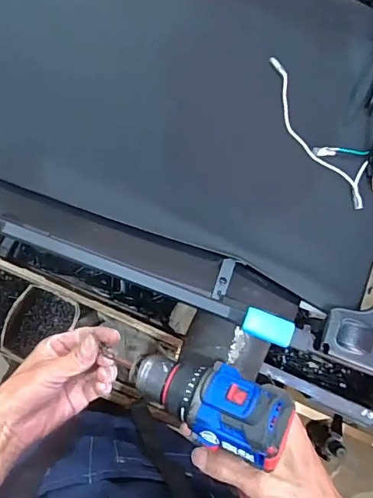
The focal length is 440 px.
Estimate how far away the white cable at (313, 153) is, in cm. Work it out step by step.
Edges: (270, 57), (362, 208)
Real size ≈ 21.7 cm
Size in pixels = √((362 − 270)² + (208 − 57)²) = 177 px
Distance from the camera = focal length × real size ÷ size in pixels = 440 × 21.7 ÷ 177 = 53.9 cm
